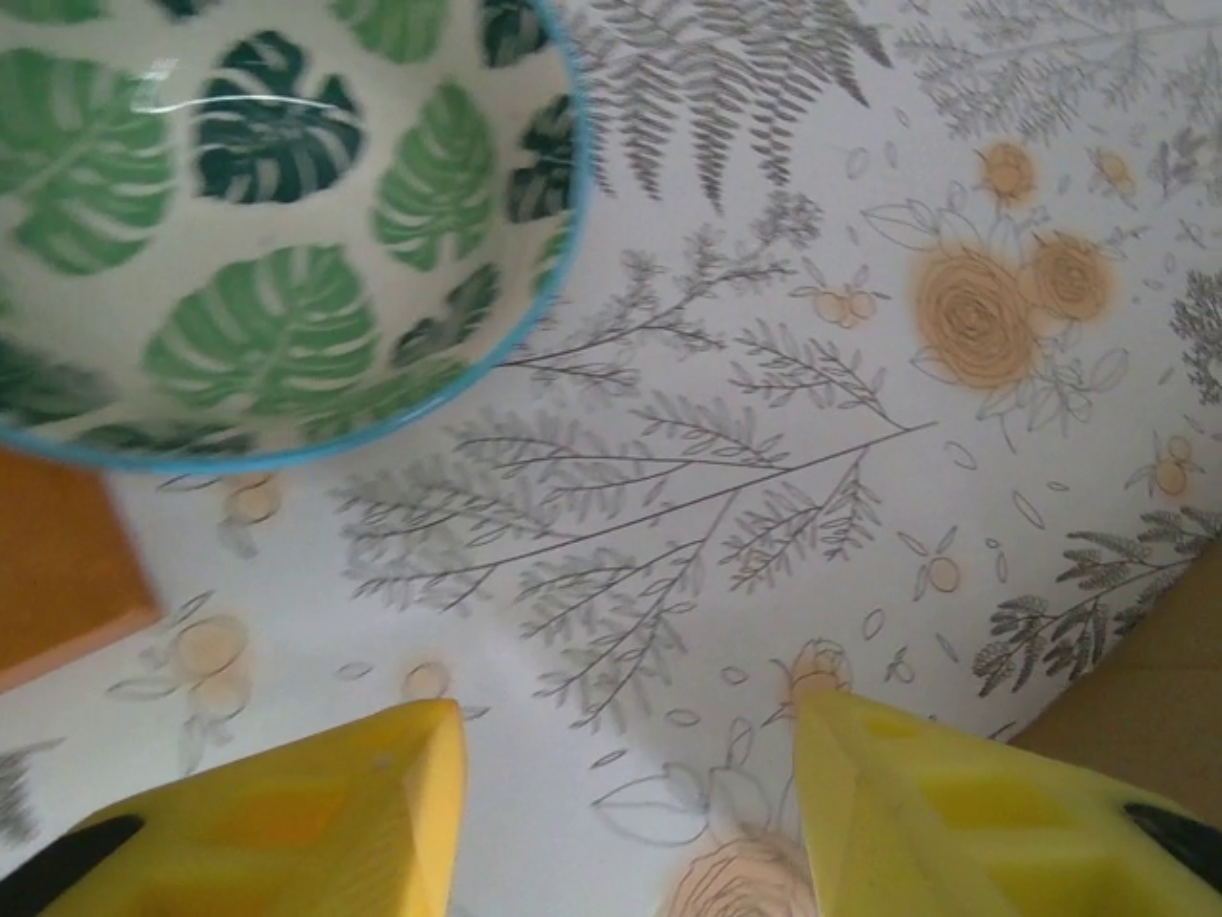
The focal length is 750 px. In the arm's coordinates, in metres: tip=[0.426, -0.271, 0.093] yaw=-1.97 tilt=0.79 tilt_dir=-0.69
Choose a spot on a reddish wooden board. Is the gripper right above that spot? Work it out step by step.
Reddish wooden board: pixel (58, 564)
Where the gripper would land: (538, 714)
Gap right in the image ≈ -0.088 m
Gap up in the image ≈ 0.027 m
Image right, in the arm's axes = (cos(yaw), sin(yaw)) = (cos(-1.97), sin(-1.97)) = (-0.389, -0.921)
Image up, in the arm's axes = (-sin(yaw), cos(yaw)) = (0.921, -0.389)
Move = gap right × image right + gap up × image up = -0.088 × (-0.389, -0.921) + 0.027 × (0.921, -0.389) = (0.059, 0.071) m
New position = tip + move = (0.426, -0.271) + (0.059, 0.071) = (0.485, -0.200) m
Length of the move = √(0.059² + 0.071²) = 0.092 m
Lined up (within 0.02 m)? 0.092 ≥ 0.02, so no
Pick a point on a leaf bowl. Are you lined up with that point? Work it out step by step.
Leaf bowl: pixel (268, 211)
Where the gripper would land: (538, 714)
Gap right in the image ≈ -0.064 m
Gap up in the image ≈ 0.104 m
Image right, in the arm's axes = (cos(yaw), sin(yaw)) = (cos(-1.97), sin(-1.97)) = (-0.389, -0.921)
Image up, in the arm's axes = (-sin(yaw), cos(yaw)) = (0.921, -0.389)
Move = gap right × image right + gap up × image up = -0.064 × (-0.389, -0.921) + 0.104 × (0.921, -0.389) = (0.121, 0.018) m
New position = tip + move = (0.426, -0.271) + (0.121, 0.018) = (0.547, -0.253) m
Length of the move = √(0.121² + 0.018²) = 0.122 m
Lined up (within 0.02 m)? 0.122 ≥ 0.02, so no
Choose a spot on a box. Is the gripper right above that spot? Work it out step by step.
Box: pixel (1146, 669)
Where the gripper would land: (538, 714)
Gap right in the image ≈ 0.158 m
Gap up in the image ≈ 0.008 m
Image right, in the arm's axes = (cos(yaw), sin(yaw)) = (cos(-1.97), sin(-1.97)) = (-0.389, -0.921)
Image up, in the arm's axes = (-sin(yaw), cos(yaw)) = (0.921, -0.389)
Move = gap right × image right + gap up × image up = 0.158 × (-0.389, -0.921) + 0.008 × (0.921, -0.389) = (-0.054, -0.149) m
New position = tip + move = (0.426, -0.271) + (-0.054, -0.149) = (0.372, -0.420) m
Length of the move = √((-0.054)² + (-0.149)²) = 0.158 m
Lined up (within 0.02 m)? 0.158 ≥ 0.02, so no
